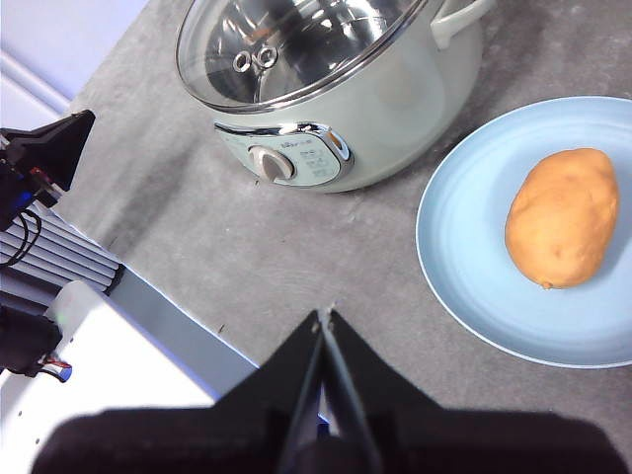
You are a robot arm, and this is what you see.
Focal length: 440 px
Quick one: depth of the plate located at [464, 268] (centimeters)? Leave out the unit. 33.6
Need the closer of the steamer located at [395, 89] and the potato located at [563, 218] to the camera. potato
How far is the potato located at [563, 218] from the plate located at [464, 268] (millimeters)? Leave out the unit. 85
